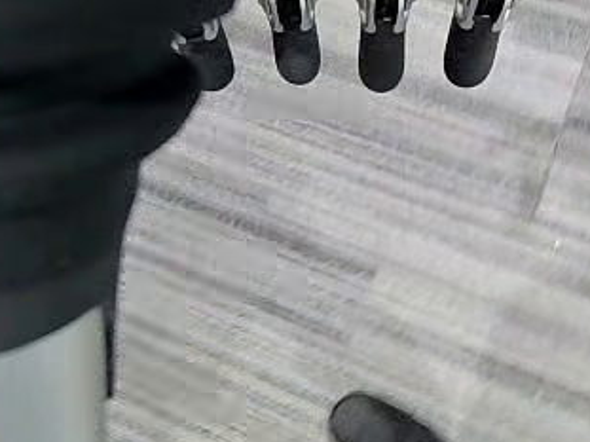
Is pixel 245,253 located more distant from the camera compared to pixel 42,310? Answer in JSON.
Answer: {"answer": true}
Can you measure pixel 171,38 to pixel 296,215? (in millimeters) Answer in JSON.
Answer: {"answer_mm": 563}
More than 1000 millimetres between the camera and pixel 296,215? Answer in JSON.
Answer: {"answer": false}
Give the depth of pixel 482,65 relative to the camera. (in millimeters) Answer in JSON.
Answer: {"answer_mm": 179}
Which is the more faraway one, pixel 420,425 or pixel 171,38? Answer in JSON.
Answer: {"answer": "pixel 420,425"}
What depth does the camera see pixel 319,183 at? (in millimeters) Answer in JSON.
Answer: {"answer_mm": 633}
